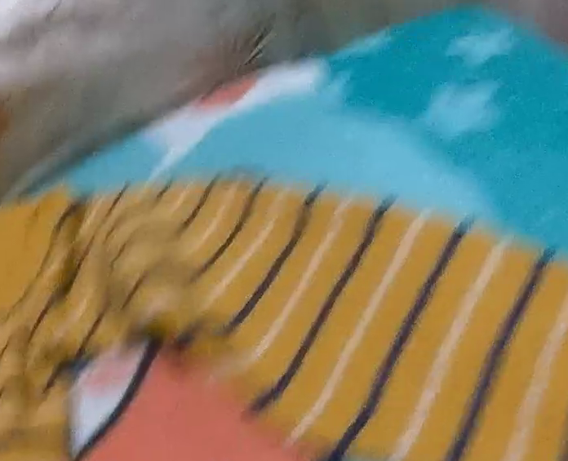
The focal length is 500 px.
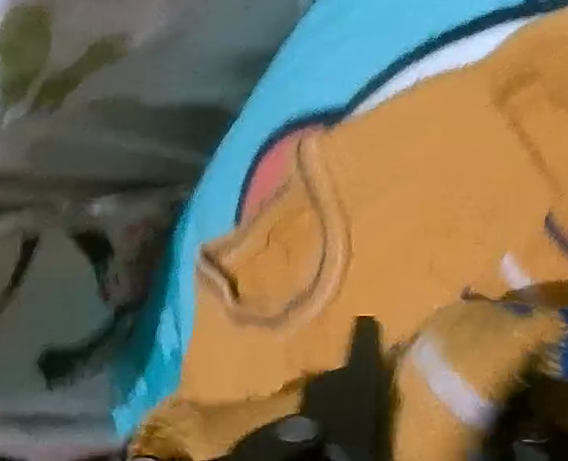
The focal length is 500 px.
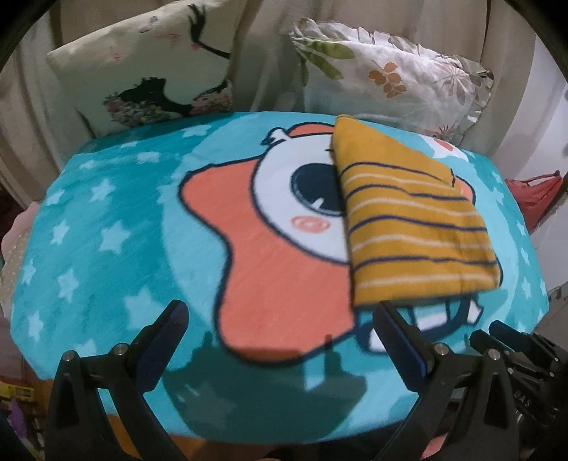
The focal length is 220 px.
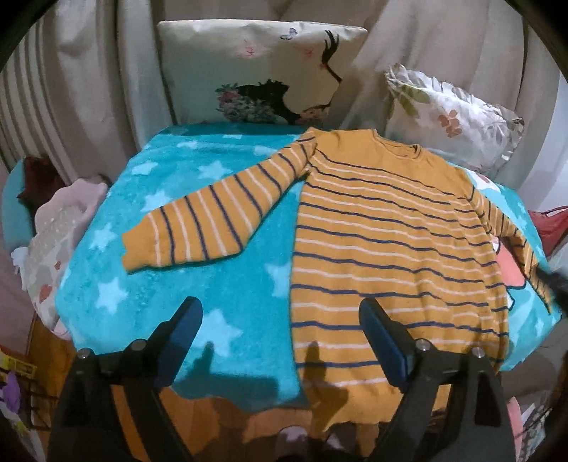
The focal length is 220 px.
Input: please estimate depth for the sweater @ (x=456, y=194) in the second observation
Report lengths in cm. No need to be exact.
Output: 15 cm
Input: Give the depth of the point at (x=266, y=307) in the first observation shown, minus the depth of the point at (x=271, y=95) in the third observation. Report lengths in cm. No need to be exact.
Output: -16 cm
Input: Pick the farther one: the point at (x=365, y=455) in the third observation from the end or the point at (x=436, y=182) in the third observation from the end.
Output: the point at (x=436, y=182) in the third observation from the end
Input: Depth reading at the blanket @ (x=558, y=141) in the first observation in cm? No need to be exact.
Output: 27 cm
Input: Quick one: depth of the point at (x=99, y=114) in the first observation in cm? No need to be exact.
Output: 42 cm
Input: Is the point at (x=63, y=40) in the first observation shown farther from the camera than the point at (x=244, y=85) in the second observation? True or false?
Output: true
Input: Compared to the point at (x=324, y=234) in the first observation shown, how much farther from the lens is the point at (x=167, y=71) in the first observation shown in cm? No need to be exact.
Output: 16 cm
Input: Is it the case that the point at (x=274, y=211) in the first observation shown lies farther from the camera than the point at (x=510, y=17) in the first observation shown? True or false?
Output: false
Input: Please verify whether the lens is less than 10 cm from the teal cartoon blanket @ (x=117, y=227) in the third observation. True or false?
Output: false
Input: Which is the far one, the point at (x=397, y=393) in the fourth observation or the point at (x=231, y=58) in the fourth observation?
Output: the point at (x=231, y=58) in the fourth observation
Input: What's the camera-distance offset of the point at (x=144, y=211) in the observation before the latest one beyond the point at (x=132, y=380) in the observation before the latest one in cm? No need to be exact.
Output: 20 cm
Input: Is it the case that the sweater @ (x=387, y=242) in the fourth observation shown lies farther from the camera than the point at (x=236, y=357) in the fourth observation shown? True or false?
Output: true
